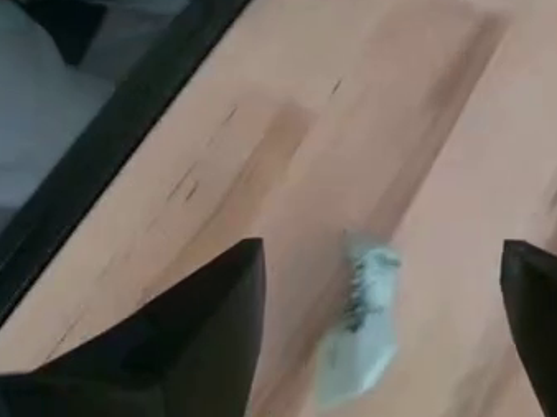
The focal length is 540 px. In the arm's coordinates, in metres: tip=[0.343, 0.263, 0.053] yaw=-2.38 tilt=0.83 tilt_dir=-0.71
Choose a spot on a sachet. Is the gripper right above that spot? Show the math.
Sachet: at (361, 323)
Where the gripper would land: (394, 308)
Error right in the picture ≈ -0.009 m
Error up in the picture ≈ -0.005 m
Picture right, in the arm's axes = (cos(yaw), sin(yaw)) = (cos(-2.38), sin(-2.38)) = (-0.724, -0.690)
Picture up, in the arm's axes = (-sin(yaw), cos(yaw)) = (0.690, -0.724)
Move = error right × picture right + error up × picture up = -0.009 × (-0.724, -0.690) + (-0.005) × (0.690, -0.724) = (0.003, 0.010) m
Goal = tip + move = (0.343, 0.263) + (0.003, 0.010) = (0.346, 0.273) m
Distance to move = √(0.003² + 0.010²) = 0.010 m
Lined up (within 0.02 m)? 0.010 < 0.02, so yes
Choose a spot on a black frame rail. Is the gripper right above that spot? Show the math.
Black frame rail: at (117, 152)
Where the gripper would land: (394, 308)
Error right in the picture ≈ -0.097 m
Error up in the picture ≈ 0.058 m
Picture right, in the arm's axes = (cos(yaw), sin(yaw)) = (cos(-2.38), sin(-2.38)) = (-0.724, -0.690)
Picture up, in the arm's axes = (-sin(yaw), cos(yaw)) = (0.690, -0.724)
Move = error right × picture right + error up × picture up = -0.097 × (-0.724, -0.690) + 0.058 × (0.690, -0.724) = (0.110, 0.025) m
Goal = tip + move = (0.343, 0.263) + (0.110, 0.025) = (0.453, 0.288) m
Distance to move = √(0.110² + 0.025²) = 0.113 m
Lined up (within 0.02 m)? 0.113 ≥ 0.02, so no
